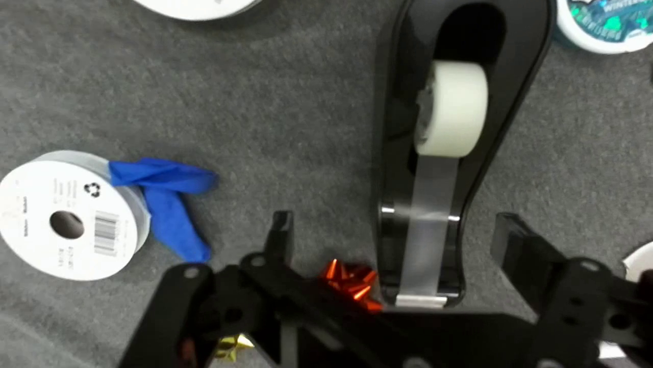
Question: please estimate depth for the point at [594, 297]
(in mm) No need to be exact.
Answer: 94 millimeters

Question: Along the viewing direction, how far away is the tape dispenser at [400, 178] (mm)? No need to be exact.
Answer: 200 millimeters

Question: For this image, determine the depth of the point at [373, 133]. (in mm) No need to be exact.
Answer: 221 millimeters

Question: How far off is the point at [637, 153] from whoever took this picture (mm)? No need to be exact.
Answer: 226 millimeters

